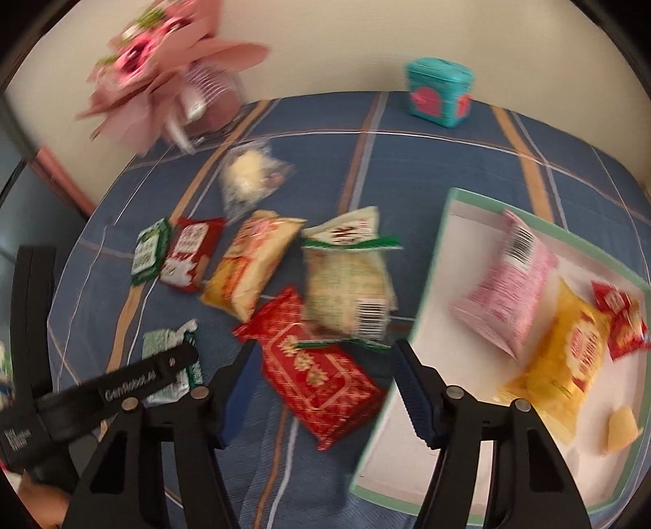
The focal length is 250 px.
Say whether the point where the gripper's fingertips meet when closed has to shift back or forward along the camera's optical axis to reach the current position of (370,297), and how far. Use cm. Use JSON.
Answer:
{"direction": "forward", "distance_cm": 2.4}

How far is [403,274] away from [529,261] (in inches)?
3.93

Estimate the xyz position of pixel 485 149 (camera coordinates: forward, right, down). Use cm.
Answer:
(23.0, 19.8, -16.0)

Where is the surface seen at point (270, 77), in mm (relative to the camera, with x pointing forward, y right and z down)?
(355, -104, -388)

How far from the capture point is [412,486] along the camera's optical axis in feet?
0.385

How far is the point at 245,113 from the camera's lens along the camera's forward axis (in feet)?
1.295

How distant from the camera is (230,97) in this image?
0.331m

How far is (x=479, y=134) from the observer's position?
0.805ft

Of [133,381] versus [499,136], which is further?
[499,136]

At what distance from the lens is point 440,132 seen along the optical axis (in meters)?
0.257

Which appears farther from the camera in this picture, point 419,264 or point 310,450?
point 419,264

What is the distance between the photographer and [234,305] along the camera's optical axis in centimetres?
16.9

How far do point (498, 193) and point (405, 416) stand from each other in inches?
8.95

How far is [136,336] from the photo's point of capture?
0.216 m

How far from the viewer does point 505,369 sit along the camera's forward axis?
0.449ft

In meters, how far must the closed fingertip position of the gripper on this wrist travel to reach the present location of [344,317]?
0.029

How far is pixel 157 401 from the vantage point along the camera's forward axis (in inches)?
6.44

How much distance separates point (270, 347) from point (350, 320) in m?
0.063

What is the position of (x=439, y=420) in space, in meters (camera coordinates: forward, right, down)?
(0.063, 0.036, 0.044)

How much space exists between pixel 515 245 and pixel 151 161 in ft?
2.108

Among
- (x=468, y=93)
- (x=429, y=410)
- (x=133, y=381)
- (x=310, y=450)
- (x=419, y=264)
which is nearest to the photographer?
(x=429, y=410)

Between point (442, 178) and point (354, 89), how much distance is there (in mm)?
280

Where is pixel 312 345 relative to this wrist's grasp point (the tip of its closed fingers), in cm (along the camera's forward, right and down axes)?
(3.7, -0.9, 0.8)

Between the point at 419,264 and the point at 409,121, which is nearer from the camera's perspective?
the point at 419,264

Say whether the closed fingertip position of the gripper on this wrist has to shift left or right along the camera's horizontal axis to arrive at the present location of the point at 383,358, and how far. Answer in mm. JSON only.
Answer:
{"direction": "right", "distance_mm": 40}

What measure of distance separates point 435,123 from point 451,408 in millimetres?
344

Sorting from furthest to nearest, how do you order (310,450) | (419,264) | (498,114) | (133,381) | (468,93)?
(498,114), (468,93), (419,264), (310,450), (133,381)
